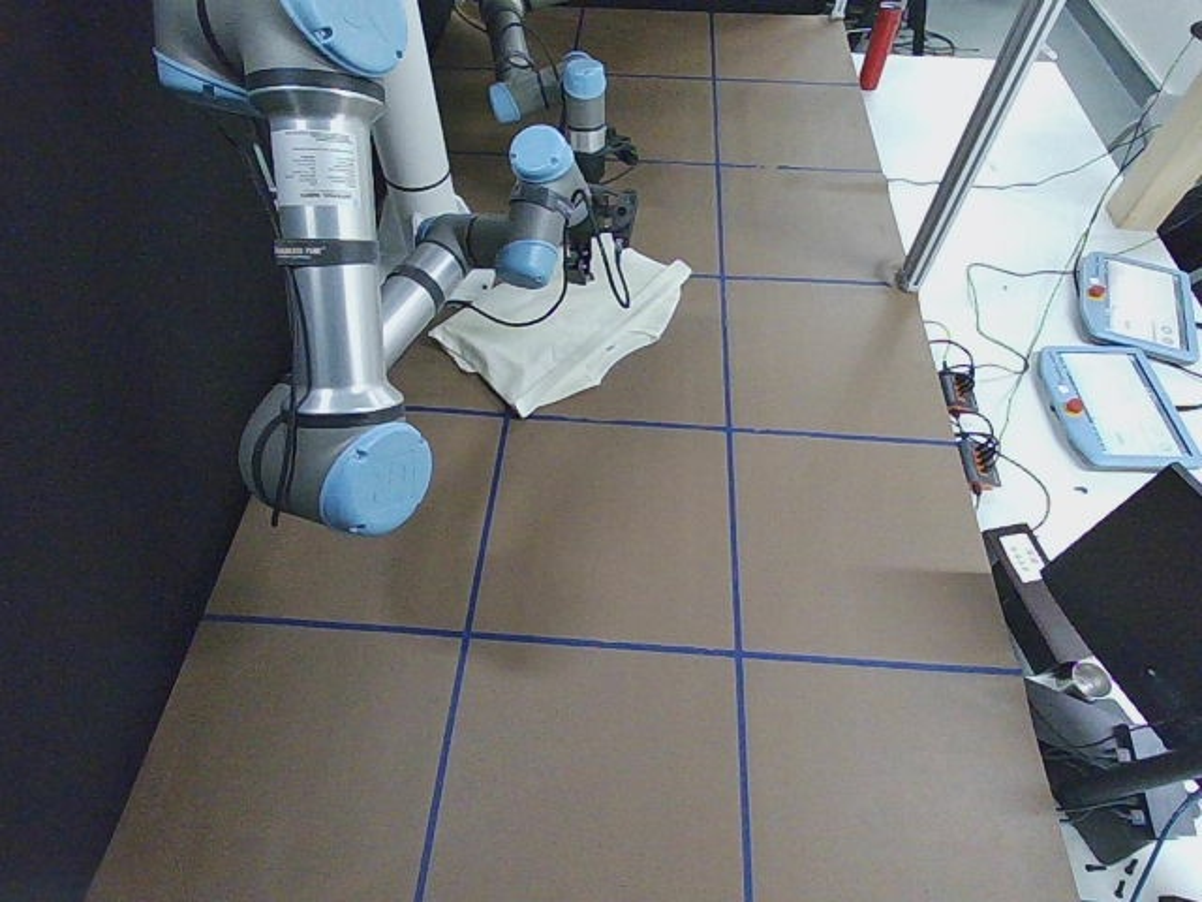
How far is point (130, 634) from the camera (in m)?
0.95
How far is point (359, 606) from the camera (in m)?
1.04
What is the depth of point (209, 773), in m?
0.91
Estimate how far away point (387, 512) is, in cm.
68.4
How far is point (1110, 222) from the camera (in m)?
1.72
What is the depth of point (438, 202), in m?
1.31
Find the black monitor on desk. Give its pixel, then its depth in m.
(1129, 585), 0.868 m
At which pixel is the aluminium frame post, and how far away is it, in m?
(1015, 59), 1.046 m
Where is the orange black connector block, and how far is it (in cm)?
(958, 388), 137.4 cm
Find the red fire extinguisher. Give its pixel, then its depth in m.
(883, 31), 1.961 m
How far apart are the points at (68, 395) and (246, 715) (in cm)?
47.3
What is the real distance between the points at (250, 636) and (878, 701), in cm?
90.5
